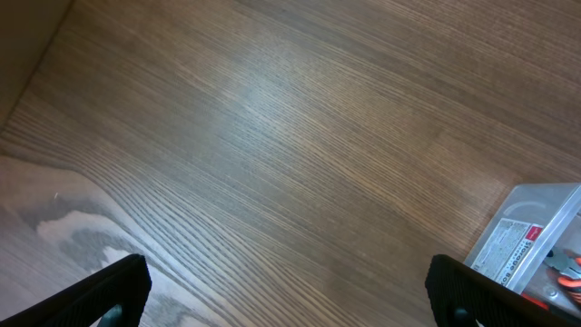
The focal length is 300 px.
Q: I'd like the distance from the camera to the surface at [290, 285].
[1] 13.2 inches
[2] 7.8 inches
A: 1
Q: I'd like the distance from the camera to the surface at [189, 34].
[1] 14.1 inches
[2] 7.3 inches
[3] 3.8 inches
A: 1
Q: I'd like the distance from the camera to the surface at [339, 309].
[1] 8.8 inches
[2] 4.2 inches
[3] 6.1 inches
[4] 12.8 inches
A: 4
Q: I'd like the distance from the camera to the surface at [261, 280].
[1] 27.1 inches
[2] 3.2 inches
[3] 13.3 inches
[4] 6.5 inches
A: 3
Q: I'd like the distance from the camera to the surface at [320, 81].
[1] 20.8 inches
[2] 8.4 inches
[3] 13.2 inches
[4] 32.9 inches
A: 3
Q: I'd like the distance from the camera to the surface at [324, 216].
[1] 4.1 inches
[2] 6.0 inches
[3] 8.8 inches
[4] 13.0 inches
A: 4
